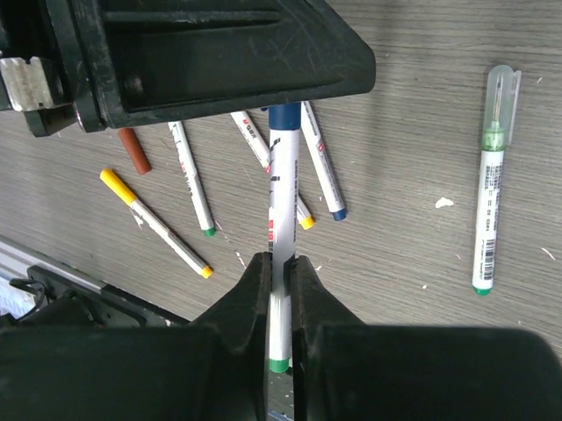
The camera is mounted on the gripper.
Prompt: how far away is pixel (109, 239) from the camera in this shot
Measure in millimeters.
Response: 411 mm

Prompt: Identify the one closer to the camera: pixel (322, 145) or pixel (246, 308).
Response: pixel (246, 308)

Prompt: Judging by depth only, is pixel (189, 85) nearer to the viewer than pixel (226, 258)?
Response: yes

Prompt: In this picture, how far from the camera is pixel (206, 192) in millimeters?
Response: 323 mm

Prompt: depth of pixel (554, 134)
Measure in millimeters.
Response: 197 mm

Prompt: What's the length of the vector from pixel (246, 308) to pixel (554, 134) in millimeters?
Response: 198 mm

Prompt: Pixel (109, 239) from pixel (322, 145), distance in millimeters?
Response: 275 mm

